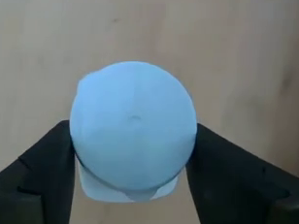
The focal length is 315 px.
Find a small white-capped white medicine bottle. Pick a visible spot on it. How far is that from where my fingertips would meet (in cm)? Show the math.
Where the fingertips would meet: at (135, 142), depth ≈ 11.0 cm
Small white-capped white medicine bottle: at (132, 128), depth ≈ 9.1 cm
Forward = object depth − fingertip depth = 9.1 − 11.0 = -1.9 cm
Right of the fingertips ≈ -0.2 cm
Down from the fingertips ≈ -0.7 cm
Straight-line distance = √(forward² + right² + down²) = √((-1.9)² + (-0.2)² + (-0.7)²) = 2.0 cm
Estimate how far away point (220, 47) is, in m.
0.224
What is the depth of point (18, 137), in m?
0.203
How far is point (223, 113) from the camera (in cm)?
21.4
